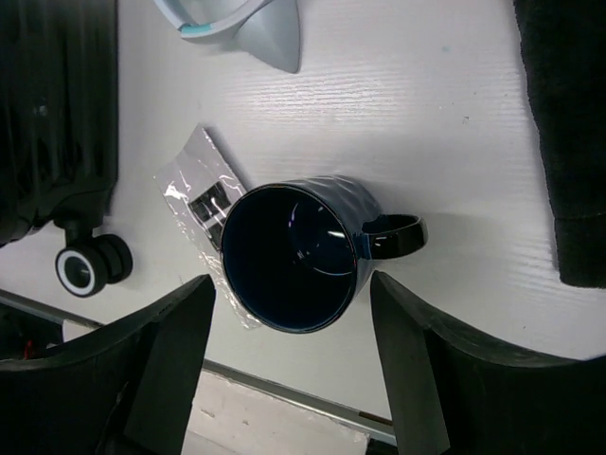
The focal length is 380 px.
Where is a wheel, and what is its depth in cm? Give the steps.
Pixel: (80, 267)
Edge pixels: (70, 247), (94, 294)
Span in pixels = √((94 − 70)² + (294 − 247)²) = 53 px
Physical span ≈ 5.1 cm
Depth = focal length × physical span ÷ span in pixels = 380 × 5.1 ÷ 53 = 36.6 cm
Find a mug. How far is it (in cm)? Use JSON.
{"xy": [301, 241], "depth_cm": 28.8}
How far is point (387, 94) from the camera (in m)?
0.252
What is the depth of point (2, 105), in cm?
25.9
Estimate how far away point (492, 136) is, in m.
0.231
